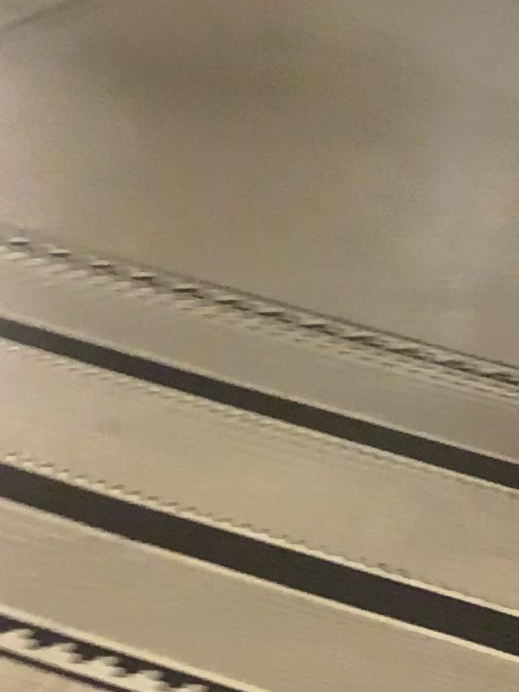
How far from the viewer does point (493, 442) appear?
3.02 m

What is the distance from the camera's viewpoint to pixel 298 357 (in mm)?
3275

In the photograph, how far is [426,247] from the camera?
4107mm

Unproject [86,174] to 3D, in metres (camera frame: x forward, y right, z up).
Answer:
(4.22, -0.55, 0.54)

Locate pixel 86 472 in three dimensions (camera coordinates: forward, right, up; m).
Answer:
(2.64, -0.36, -0.26)

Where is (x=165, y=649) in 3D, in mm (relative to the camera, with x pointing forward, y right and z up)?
(2173, -162, -517)

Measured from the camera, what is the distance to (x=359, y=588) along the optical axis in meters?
2.40

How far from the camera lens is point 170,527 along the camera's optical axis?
2.50 meters

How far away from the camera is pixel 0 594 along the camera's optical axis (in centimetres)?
225

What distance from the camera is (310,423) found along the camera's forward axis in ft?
9.72

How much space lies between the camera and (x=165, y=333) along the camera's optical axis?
10.8 feet

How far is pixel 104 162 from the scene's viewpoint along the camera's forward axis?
4.35 meters
